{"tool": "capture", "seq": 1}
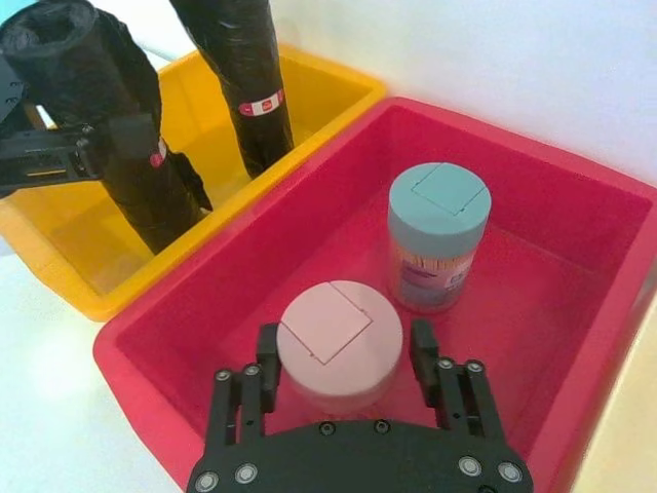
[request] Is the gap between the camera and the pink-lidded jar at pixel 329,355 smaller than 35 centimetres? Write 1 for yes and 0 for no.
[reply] 1
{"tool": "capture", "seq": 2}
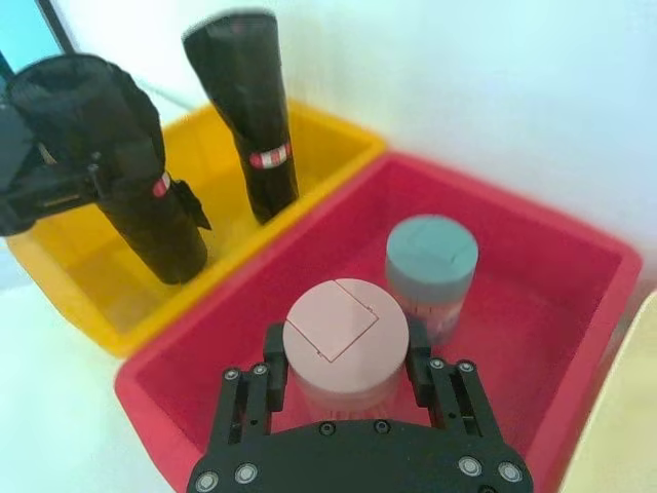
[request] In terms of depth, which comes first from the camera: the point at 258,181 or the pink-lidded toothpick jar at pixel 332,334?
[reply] Should be the pink-lidded toothpick jar at pixel 332,334.
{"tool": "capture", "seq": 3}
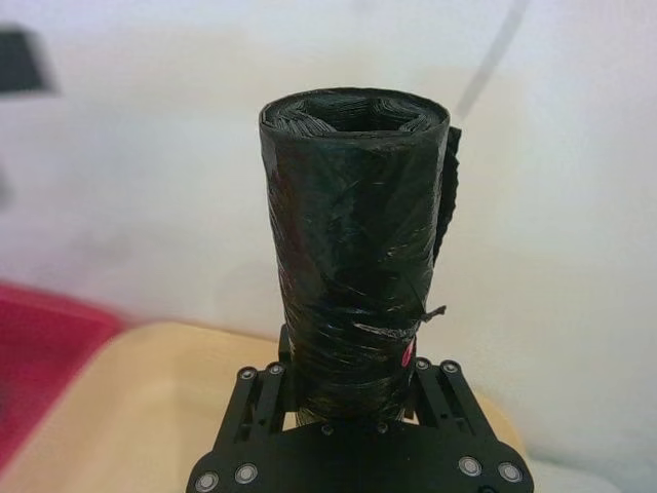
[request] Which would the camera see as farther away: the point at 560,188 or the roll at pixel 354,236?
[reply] My answer is the point at 560,188.
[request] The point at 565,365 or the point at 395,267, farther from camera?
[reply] It would be the point at 565,365.
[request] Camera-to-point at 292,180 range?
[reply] Looks like 8.8 centimetres.
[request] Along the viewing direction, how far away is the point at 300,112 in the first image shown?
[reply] I'd estimate 35.7 centimetres.
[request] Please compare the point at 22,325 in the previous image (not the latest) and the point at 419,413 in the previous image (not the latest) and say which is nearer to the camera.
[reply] The point at 419,413 in the previous image (not the latest) sits closer.
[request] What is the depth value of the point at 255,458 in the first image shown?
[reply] Roughly 9.5 centimetres from the viewpoint.
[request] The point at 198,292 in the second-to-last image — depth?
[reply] The point at 198,292 in the second-to-last image sits about 22.4 centimetres away.
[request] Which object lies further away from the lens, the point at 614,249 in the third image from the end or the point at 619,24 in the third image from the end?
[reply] The point at 614,249 in the third image from the end is more distant.
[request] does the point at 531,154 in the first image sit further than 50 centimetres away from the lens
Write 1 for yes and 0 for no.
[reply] 0
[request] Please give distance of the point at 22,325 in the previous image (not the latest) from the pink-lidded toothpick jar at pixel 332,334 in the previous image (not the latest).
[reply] It comes to 27.6 centimetres.
